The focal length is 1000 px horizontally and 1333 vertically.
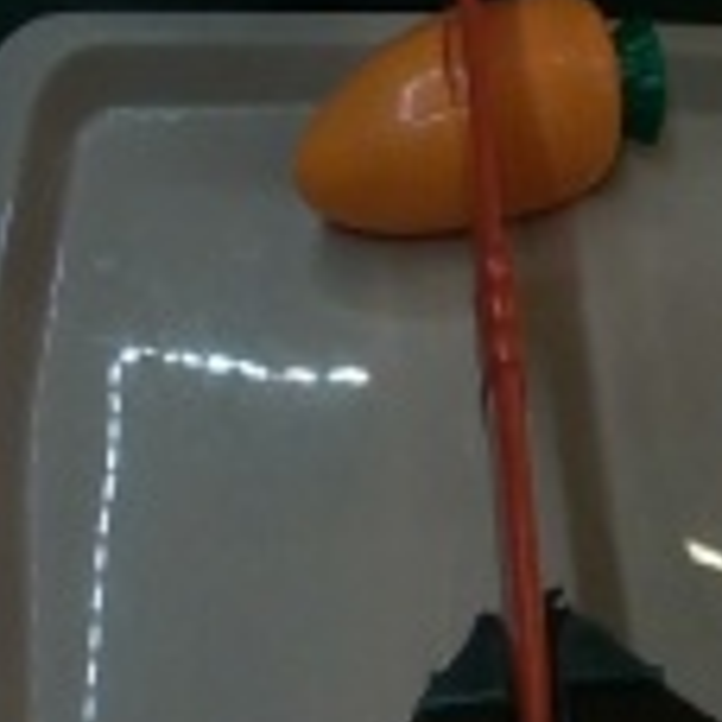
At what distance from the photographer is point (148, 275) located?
0.236 metres

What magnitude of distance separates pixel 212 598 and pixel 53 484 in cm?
3.9

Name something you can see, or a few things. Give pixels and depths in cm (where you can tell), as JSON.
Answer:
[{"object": "red knife", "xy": [490, 402]}, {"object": "salmon-pink board", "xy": [85, 465], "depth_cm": 22.2}, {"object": "carrot", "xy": [402, 142]}]

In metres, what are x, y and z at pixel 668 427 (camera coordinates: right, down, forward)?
(0.068, 0.011, 0.215)

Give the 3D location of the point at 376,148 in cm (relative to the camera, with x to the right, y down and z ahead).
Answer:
(0.4, -3.4, 22.3)

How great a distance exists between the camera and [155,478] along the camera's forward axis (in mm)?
220

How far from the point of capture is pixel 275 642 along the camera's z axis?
20.5cm

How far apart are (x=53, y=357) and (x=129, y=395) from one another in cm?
1.8

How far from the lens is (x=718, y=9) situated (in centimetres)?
26.1

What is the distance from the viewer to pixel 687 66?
0.245m

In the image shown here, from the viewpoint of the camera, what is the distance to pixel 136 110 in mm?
252

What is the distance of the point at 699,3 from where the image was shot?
262 millimetres

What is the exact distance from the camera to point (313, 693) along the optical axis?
0.656ft

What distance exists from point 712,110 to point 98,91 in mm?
148
